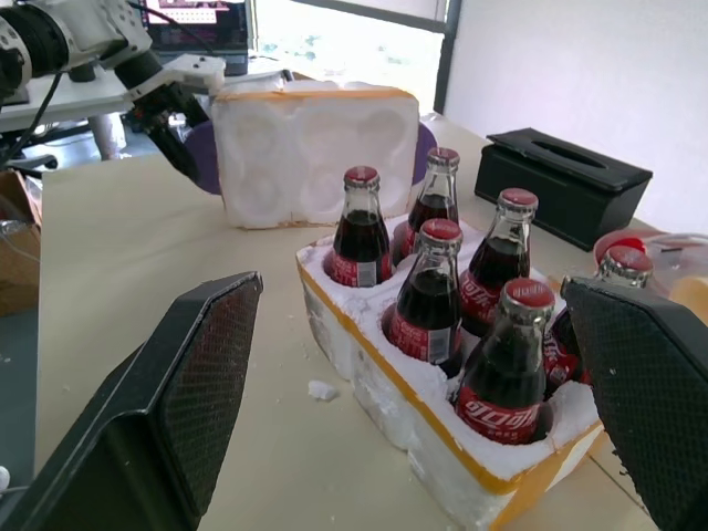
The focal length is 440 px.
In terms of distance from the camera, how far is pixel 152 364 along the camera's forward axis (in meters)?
0.062

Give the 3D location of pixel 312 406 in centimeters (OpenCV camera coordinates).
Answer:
(-3.2, 12.3, 37.7)

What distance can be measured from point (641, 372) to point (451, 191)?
334 mm

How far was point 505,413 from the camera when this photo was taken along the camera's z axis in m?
0.249

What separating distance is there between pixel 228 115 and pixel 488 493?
17.79 inches

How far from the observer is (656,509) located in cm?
6.8

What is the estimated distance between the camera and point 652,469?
0.230ft

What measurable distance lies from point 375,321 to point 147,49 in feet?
1.255

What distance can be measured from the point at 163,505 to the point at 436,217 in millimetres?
353

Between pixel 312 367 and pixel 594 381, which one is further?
pixel 312 367

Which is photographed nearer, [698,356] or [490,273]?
[698,356]

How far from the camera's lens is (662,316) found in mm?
71

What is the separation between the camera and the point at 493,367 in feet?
0.807

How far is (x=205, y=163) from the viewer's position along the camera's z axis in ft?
1.771

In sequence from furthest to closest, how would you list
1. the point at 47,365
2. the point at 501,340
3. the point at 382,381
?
the point at 47,365 > the point at 382,381 > the point at 501,340

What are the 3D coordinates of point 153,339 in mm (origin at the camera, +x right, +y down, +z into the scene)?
(-30, 12, 67)

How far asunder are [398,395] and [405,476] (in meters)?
0.074

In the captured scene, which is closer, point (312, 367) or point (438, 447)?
point (438, 447)

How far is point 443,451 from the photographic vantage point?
26.9 centimetres

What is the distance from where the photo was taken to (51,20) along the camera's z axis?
1.262ft

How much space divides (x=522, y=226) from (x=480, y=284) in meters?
0.054

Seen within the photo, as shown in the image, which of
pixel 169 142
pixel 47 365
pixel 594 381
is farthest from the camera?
pixel 169 142

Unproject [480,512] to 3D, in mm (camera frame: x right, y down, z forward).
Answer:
(82, 155, 268)
